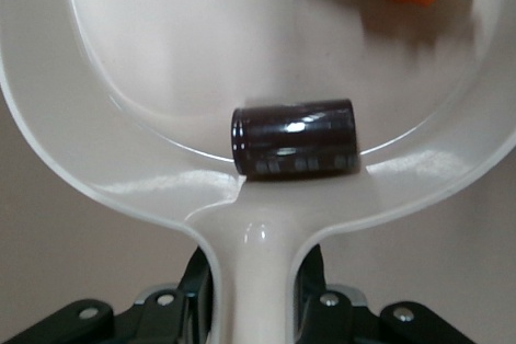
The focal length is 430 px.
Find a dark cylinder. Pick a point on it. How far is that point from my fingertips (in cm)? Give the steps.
Where the fingertips would meet: pixel (257, 282), depth ~ 16.4 cm
Dark cylinder: pixel (298, 139), depth ~ 18.1 cm
Forward = object depth - fingertip depth = 18.1 - 16.4 = 1.7 cm
Right of the fingertips ~ 1.7 cm
Down from the fingertips ~ -5.5 cm
Straight-line distance = sqrt(forward**2 + right**2 + down**2) = sqrt(1.7**2 + 1.7**2 + (-5.5)**2) = 6.0 cm
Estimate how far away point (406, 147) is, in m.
0.181
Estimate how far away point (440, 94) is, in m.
0.185
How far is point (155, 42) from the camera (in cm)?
19.3
